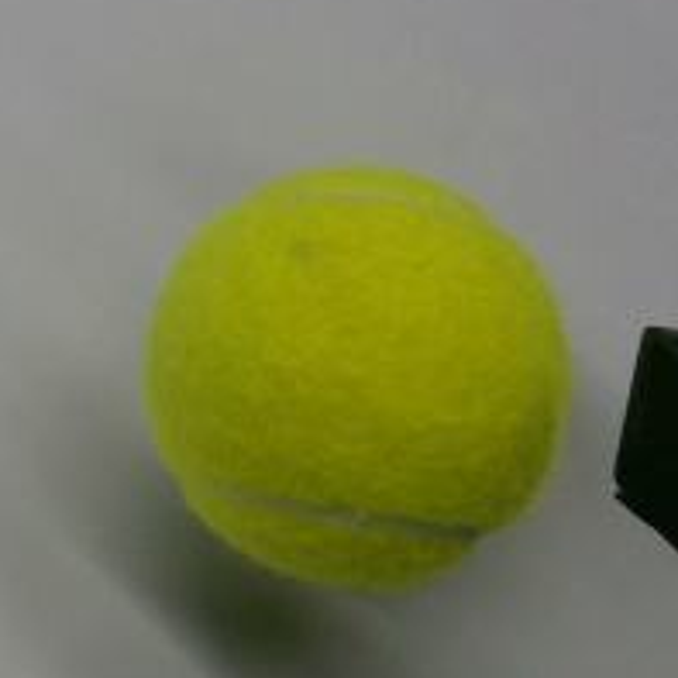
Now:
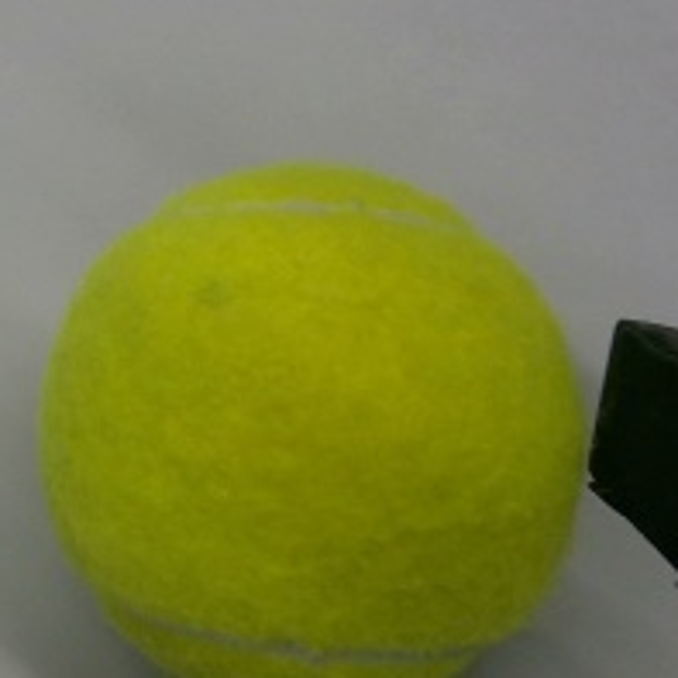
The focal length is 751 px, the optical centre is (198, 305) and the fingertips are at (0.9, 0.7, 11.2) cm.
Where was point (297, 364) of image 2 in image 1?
[365, 301]
